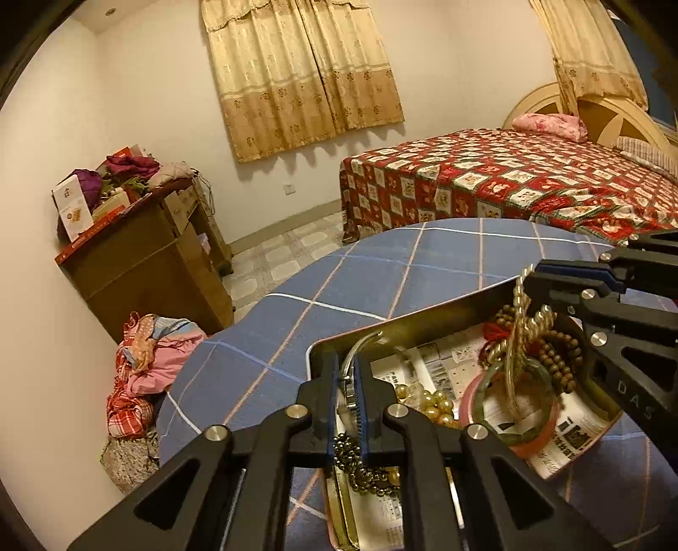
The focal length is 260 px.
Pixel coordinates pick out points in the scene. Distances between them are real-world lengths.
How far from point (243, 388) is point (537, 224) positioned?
459 millimetres

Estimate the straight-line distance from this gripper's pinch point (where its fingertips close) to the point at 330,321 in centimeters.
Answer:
14.4

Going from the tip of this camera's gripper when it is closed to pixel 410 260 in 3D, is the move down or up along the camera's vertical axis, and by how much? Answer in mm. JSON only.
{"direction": "up", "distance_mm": 75}

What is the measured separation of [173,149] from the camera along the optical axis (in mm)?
1515

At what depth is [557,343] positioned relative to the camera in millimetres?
148

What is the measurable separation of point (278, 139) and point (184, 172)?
898mm

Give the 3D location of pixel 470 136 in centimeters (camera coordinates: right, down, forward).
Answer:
(82.6, -99.5, 130.1)

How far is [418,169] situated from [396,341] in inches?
29.41

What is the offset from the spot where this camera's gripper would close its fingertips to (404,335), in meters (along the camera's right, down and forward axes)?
(0.052, 0.001, 0.078)

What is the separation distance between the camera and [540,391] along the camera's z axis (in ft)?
0.46

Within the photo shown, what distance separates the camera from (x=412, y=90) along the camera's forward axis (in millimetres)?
1920

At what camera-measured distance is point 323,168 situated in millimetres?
2106

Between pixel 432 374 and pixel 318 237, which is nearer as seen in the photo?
pixel 432 374

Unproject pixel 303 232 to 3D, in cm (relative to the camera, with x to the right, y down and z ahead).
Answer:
(-32.1, -49.9, 214.2)

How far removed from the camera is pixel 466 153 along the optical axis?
859 mm

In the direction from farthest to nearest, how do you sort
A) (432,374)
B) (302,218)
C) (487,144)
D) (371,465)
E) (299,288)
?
(302,218), (487,144), (299,288), (432,374), (371,465)

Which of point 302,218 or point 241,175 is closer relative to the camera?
point 241,175

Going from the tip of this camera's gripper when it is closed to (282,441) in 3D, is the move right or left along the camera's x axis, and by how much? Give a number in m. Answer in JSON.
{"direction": "left", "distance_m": 0.017}

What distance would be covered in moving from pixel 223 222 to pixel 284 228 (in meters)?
0.54

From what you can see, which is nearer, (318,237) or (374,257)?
(374,257)

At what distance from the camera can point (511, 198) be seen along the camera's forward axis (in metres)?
0.46

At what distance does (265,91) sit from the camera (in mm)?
1531

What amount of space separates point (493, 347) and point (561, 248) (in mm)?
231

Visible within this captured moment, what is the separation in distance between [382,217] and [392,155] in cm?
29.3

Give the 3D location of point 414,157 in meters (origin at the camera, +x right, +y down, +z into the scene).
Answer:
(0.290, -0.533, 0.913)

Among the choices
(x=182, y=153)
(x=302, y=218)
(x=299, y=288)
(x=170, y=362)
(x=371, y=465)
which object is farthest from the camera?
(x=302, y=218)

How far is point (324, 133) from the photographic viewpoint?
6.160ft
